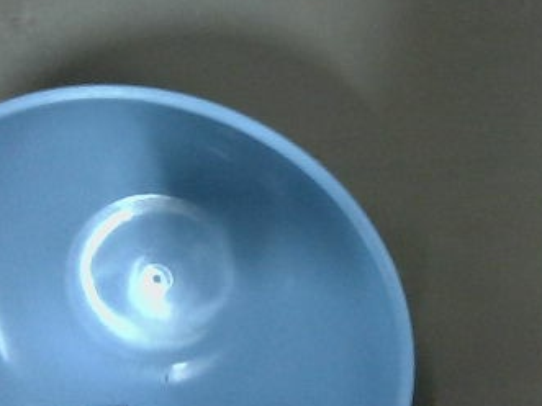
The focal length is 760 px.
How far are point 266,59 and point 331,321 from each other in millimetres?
74

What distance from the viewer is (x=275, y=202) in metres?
0.207

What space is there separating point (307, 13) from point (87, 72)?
0.063 m

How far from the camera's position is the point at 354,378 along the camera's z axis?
202 millimetres

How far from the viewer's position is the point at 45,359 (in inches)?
9.05

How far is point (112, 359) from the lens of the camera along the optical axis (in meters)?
0.233

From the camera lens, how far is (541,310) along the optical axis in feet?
0.765

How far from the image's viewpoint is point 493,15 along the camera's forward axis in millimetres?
205

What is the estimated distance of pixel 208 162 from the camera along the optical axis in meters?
0.206

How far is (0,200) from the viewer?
0.662 ft

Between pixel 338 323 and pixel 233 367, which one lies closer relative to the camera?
pixel 338 323

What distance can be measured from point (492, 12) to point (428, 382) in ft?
0.381

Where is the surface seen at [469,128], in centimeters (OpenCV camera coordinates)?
(5.7, -2.1, 21.5)

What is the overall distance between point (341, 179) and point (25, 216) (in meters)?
0.089

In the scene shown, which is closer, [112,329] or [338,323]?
[338,323]

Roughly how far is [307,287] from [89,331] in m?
0.069

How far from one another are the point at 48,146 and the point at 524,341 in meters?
0.153

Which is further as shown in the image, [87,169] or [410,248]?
[410,248]

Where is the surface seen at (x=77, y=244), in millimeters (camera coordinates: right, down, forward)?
(-55, 12, 223)

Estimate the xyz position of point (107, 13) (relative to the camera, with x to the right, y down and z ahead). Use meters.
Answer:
(-0.045, -0.052, 0.207)

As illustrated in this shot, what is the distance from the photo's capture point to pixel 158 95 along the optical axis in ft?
0.547
